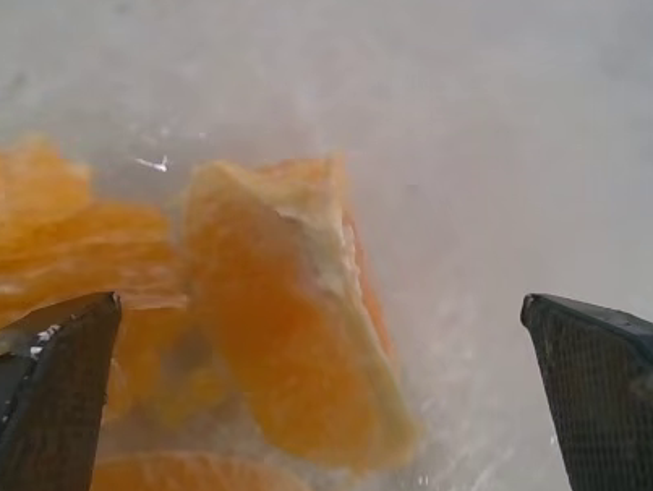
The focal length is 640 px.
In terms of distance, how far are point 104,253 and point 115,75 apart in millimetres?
55

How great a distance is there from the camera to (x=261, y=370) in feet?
0.352

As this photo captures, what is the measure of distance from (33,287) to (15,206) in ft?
0.044

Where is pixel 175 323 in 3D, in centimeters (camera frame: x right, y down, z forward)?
(-2.6, 1.3, 10.6)

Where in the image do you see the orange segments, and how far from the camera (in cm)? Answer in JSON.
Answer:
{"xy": [290, 313], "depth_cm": 10.6}

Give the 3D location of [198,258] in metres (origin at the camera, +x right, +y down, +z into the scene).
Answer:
(-0.022, 0.002, 0.109)

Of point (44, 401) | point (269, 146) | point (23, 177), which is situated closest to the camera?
point (44, 401)

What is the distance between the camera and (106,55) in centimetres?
14.1

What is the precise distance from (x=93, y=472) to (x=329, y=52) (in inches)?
4.64

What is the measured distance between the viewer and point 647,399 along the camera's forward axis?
0.074m

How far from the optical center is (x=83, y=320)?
3.40 inches

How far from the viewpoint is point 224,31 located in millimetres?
155

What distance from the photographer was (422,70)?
17.6cm

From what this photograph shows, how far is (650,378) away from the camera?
0.244ft

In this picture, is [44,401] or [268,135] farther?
[268,135]

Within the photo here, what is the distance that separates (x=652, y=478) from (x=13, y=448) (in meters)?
0.068

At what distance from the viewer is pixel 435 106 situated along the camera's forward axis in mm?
174

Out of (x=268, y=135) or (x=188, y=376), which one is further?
(x=268, y=135)
